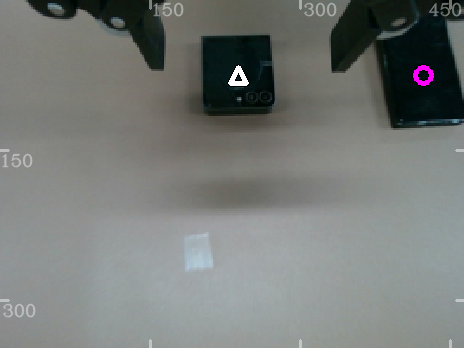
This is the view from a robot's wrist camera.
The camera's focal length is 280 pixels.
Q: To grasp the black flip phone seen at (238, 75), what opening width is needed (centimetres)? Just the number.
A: 6.9
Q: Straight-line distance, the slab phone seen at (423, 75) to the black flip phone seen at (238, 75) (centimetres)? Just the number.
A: 19.0
